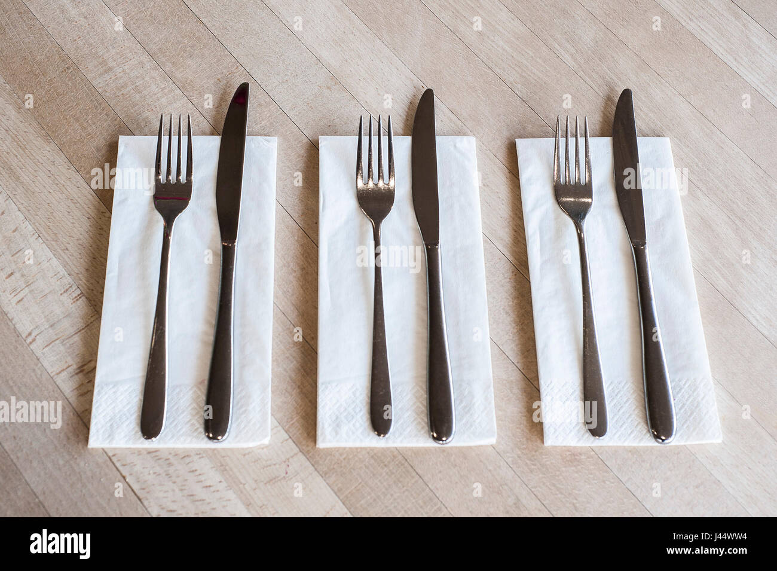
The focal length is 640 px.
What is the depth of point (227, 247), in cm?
40.1
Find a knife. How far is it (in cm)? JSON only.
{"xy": [227, 269], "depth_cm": 39.4}
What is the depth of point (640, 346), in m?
0.39
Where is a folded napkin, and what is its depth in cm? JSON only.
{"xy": [185, 300], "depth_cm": 39.3}
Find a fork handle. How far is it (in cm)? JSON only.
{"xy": [158, 353], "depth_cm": 37.8}
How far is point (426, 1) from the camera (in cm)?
49.6
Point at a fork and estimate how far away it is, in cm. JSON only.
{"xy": [168, 212], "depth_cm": 41.1}
